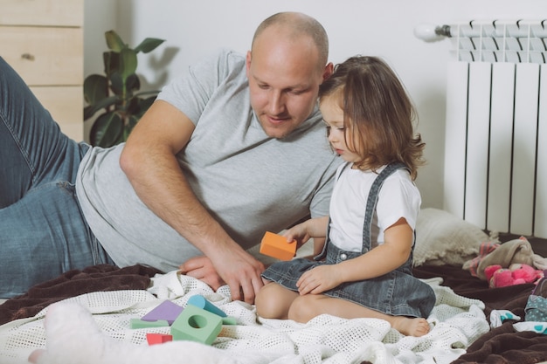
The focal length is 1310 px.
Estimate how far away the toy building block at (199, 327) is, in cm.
216.9
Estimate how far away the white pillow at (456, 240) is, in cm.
290.3
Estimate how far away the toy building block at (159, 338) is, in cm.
212.1
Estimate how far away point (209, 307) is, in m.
2.292
